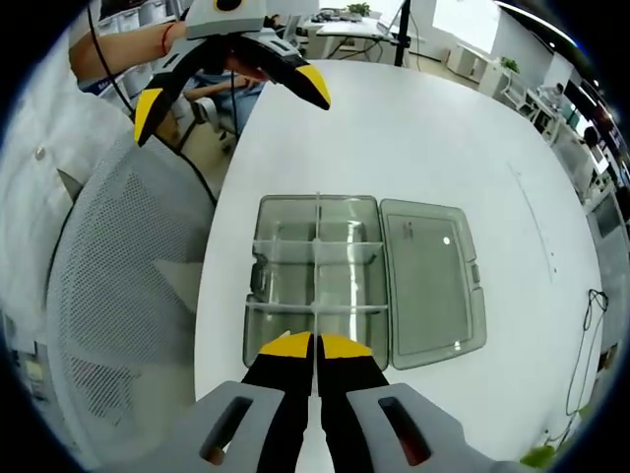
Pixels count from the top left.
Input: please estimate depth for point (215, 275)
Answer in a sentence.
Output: Relative to the camera, point (215, 275) sits at a depth of 21.3 centimetres.
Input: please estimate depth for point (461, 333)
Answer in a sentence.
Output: Relative to the camera, point (461, 333) sits at a depth of 15.5 centimetres.
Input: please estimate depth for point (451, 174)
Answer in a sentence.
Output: Relative to the camera, point (451, 174) sits at a depth of 26.6 centimetres.
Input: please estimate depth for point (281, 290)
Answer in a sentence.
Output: Relative to the camera, point (281, 290) sits at a depth of 20.5 centimetres.
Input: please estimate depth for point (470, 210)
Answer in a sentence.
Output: Relative to the camera, point (470, 210) sits at a depth of 23.9 centimetres.
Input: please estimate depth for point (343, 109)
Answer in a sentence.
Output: Relative to the camera, point (343, 109) sits at a depth of 33.6 centimetres.
